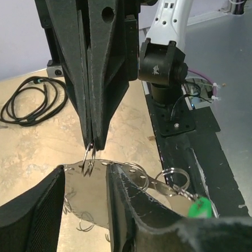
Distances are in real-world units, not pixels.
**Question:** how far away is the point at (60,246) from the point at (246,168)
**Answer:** The estimated distance from the point at (60,246) to the point at (246,168) is 0.347 metres.

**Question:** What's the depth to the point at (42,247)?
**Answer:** In this image, the depth of the point at (42,247) is roughly 0.093 metres.

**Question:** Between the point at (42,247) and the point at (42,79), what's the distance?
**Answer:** Straight-line distance, the point at (42,247) to the point at (42,79): 0.655 metres.

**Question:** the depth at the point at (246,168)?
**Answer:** From the lens, the point at (246,168) is about 0.433 metres away.

